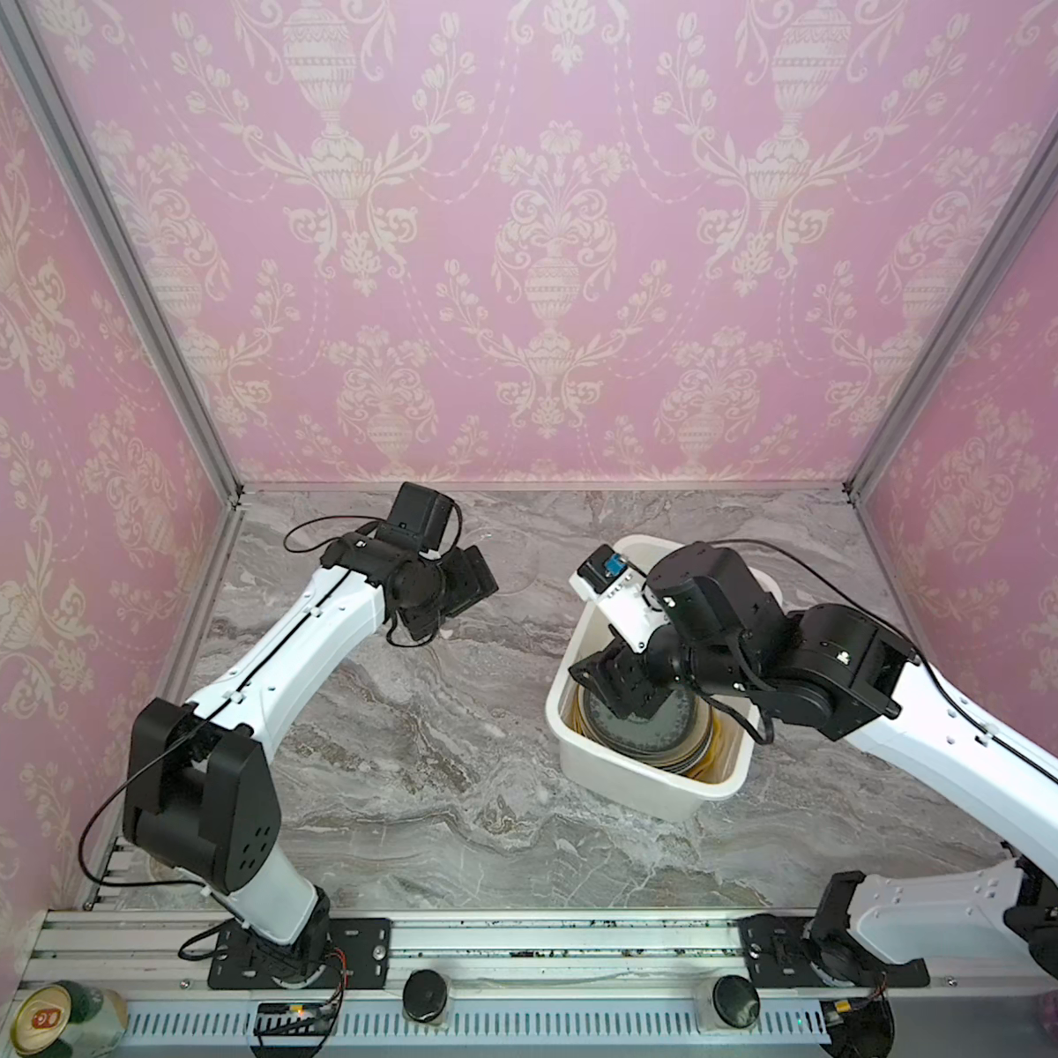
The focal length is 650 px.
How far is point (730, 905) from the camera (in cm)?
79.1
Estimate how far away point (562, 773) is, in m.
0.886
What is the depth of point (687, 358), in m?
1.058
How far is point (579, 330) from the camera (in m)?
1.013
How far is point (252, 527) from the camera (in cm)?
118.7
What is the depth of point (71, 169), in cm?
81.0
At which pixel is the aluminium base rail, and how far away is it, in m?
(678, 969), 0.750 m
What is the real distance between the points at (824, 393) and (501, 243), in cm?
60.2
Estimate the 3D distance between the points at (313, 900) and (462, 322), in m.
0.797
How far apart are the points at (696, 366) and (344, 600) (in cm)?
75.9
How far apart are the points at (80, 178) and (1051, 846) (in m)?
1.164
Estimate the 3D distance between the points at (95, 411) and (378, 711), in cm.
56.4
